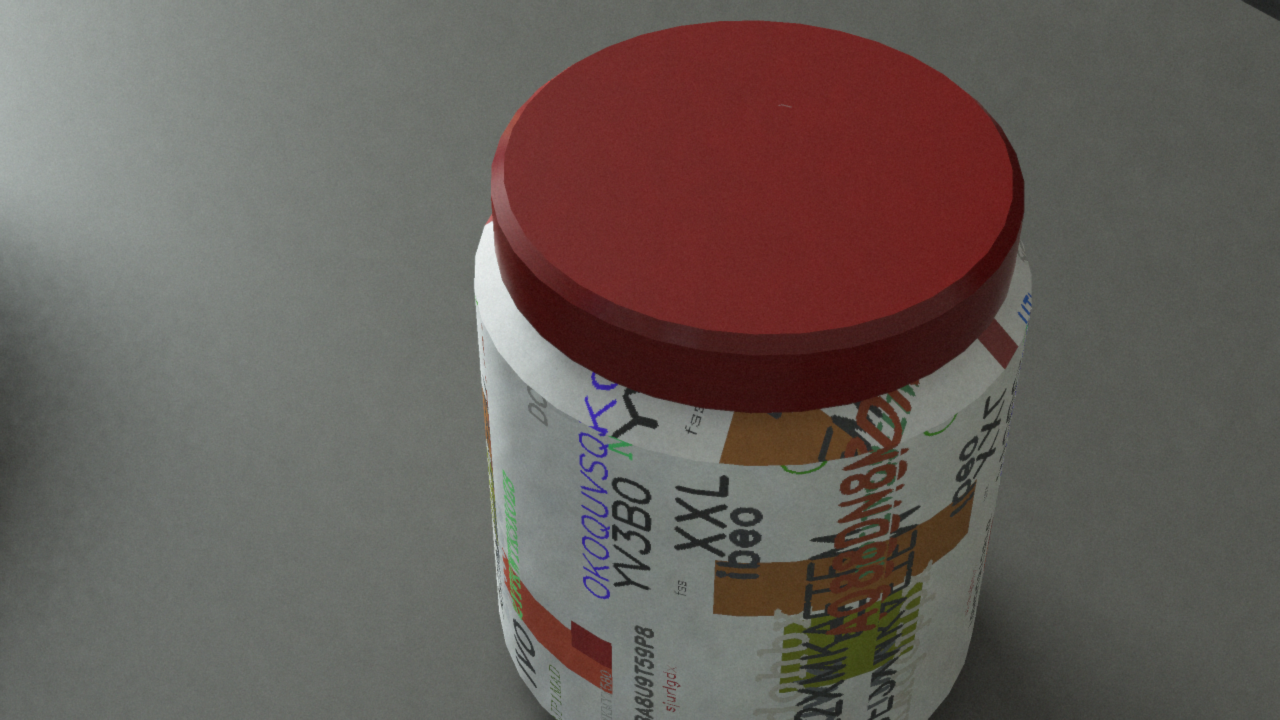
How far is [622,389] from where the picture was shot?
28.1cm

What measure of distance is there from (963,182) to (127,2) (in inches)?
11.57

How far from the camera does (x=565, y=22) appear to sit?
0.506m

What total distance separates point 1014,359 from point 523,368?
0.073 meters

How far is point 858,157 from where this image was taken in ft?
0.967

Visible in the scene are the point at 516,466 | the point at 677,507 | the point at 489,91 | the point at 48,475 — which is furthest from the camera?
the point at 489,91

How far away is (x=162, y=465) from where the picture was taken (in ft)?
1.287

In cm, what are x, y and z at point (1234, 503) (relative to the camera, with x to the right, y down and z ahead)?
(11.6, 2.8, 38.5)

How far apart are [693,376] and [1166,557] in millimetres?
143

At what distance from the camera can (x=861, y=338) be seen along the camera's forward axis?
0.268 m

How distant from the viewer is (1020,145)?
0.468 meters

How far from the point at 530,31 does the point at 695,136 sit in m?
0.213

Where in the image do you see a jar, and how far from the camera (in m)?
(747,375), 0.269 m

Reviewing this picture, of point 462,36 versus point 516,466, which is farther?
point 462,36

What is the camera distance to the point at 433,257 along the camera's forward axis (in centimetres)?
43.8

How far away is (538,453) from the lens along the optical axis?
296 mm

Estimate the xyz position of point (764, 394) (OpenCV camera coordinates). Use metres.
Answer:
(0.017, 0.005, 0.272)
